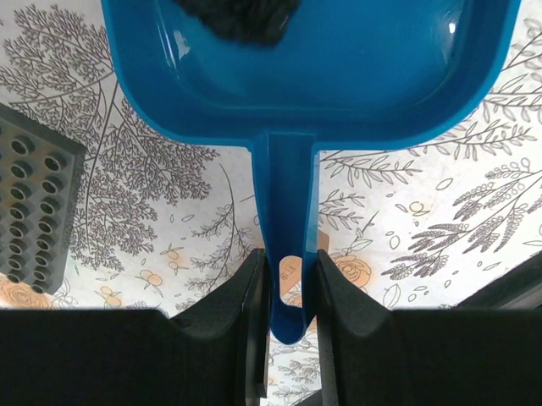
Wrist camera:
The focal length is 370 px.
The distance between the lens and the spot at pixel (x=196, y=216) is 0.199 meters.
The spot at pixel (x=141, y=71) has a depth from the camera of 0.126 meters.
Looking at the spot at pixel (x=342, y=170) and the spot at pixel (x=410, y=81), what sits nearer the lens is the spot at pixel (x=410, y=81).
The distance from the camera to the spot at pixel (x=243, y=26) is 0.122 meters.
The range from the camera to the spot at pixel (x=225, y=110) is 0.133 meters.
The distance between the camera and the spot at pixel (x=181, y=134) comes out to 0.120 meters.
